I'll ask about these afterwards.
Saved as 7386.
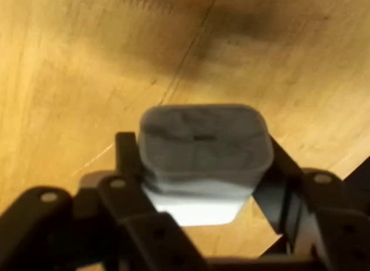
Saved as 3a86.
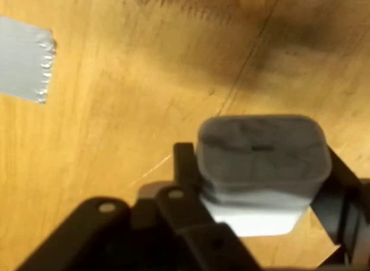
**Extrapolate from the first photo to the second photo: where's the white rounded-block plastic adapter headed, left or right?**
Right

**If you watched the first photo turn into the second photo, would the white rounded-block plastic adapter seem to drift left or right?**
Right

